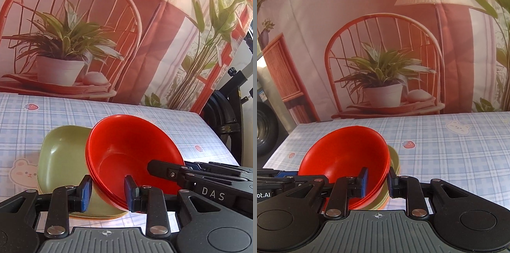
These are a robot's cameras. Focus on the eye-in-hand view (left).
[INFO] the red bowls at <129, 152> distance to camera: 215 mm.
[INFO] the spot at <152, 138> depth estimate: 217 mm.
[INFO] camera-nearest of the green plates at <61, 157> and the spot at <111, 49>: The green plates at <61, 157>.
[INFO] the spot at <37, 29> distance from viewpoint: 357 mm.
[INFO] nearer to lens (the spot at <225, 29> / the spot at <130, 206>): The spot at <130, 206>.
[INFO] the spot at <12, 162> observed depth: 236 mm.
